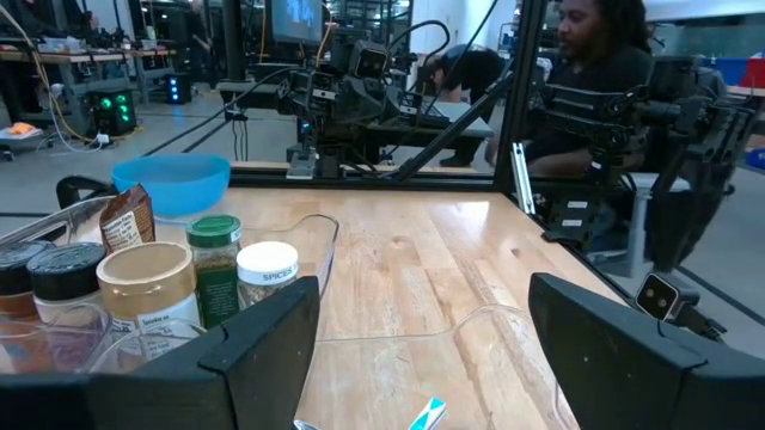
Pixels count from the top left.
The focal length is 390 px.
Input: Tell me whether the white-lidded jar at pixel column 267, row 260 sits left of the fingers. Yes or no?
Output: yes
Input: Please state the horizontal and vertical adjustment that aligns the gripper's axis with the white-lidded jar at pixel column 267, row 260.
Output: left: 0.097 m / down: 0.069 m
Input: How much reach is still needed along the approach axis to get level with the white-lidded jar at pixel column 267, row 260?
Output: around 0.158 m
